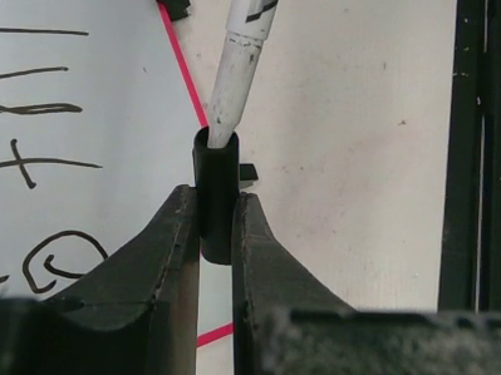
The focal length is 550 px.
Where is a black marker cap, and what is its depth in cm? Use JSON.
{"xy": [216, 178], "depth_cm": 13.4}
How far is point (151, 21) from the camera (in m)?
0.404
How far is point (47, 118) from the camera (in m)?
0.329
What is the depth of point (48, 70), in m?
0.343
